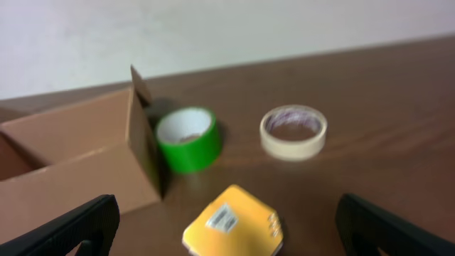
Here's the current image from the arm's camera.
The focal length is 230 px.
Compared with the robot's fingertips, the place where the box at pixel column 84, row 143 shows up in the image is higher.
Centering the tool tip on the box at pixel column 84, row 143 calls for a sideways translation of 22.1 centimeters to the left.
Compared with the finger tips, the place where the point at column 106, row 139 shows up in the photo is higher.
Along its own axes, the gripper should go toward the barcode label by 0.2 centimeters to the left and 11.1 centimeters down.
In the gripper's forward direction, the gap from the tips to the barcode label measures 10.1 centimeters.
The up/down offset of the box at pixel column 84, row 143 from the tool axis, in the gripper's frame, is 10.0 centimeters down.
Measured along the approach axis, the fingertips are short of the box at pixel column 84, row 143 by 24.0 centimeters.
